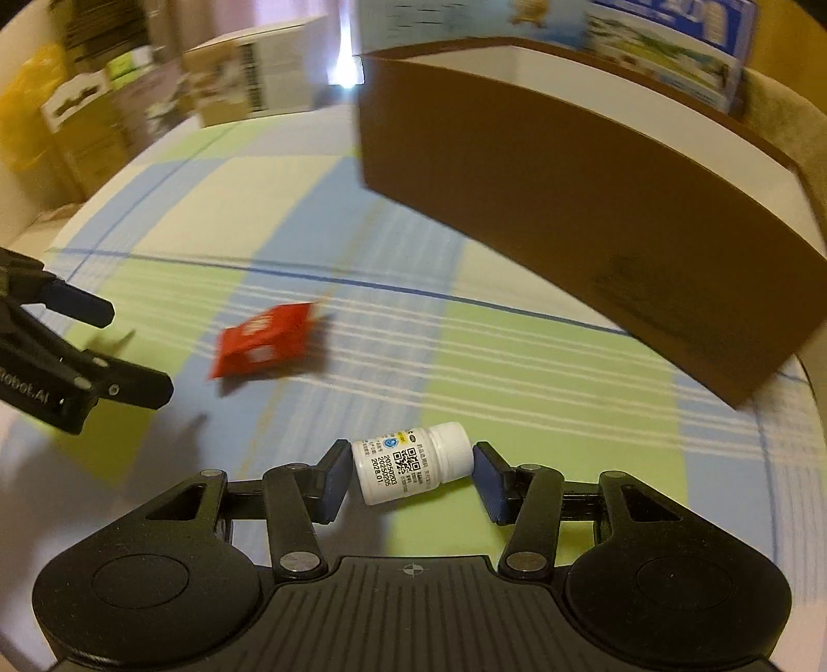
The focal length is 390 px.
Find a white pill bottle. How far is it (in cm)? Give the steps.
Location: (406, 463)
Edges: (357, 474), (471, 448)
Apparent span = √((471 − 357)² + (474 − 448)²) = 117 px
True span ≈ 4.2 cm
Depth = focal length × true span ÷ apparent span = 390 × 4.2 ÷ 117 = 14.0 cm
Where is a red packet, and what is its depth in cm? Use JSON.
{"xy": [274, 337], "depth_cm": 18.4}
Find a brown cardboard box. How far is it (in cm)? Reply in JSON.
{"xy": [621, 218], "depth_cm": 17.4}
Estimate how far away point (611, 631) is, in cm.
3.8
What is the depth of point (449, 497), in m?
0.16
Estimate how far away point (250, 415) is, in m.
0.19
